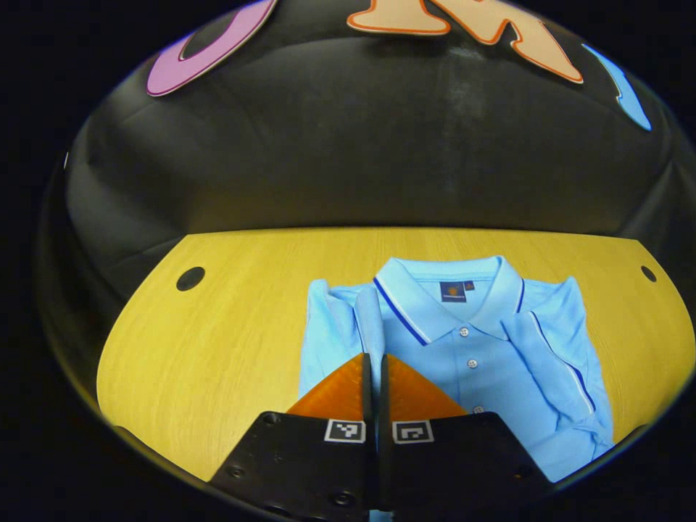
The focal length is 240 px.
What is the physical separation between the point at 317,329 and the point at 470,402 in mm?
142

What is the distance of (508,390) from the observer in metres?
0.118

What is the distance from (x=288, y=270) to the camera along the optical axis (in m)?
0.285

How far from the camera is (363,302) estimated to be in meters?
0.177

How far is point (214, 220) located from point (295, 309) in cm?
25.0

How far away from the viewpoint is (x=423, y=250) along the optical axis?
295mm

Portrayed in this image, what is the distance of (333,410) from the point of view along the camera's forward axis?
0.257 feet

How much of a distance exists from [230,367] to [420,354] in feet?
0.573

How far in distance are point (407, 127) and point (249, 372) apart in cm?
32.4

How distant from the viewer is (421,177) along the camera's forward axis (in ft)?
0.865

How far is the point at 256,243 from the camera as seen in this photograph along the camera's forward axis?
1.121 feet

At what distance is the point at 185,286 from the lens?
27.8 cm

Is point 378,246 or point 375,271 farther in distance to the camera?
point 378,246

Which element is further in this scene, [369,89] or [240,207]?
[240,207]

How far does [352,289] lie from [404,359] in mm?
103

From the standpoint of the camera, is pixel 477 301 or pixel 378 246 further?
pixel 378 246

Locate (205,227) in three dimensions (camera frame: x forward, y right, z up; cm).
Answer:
(36.3, -26.3, 6.9)

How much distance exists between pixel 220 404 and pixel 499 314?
0.274 m

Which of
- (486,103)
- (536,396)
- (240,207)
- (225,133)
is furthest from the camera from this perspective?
(240,207)

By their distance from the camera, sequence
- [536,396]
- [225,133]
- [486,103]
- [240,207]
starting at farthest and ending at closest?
1. [240,207]
2. [225,133]
3. [486,103]
4. [536,396]

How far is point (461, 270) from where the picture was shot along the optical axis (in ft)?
0.768

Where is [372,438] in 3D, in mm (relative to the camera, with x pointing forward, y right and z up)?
(57, 5, -69)

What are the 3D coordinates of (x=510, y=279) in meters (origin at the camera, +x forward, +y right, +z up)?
(0.199, 0.168, -0.022)
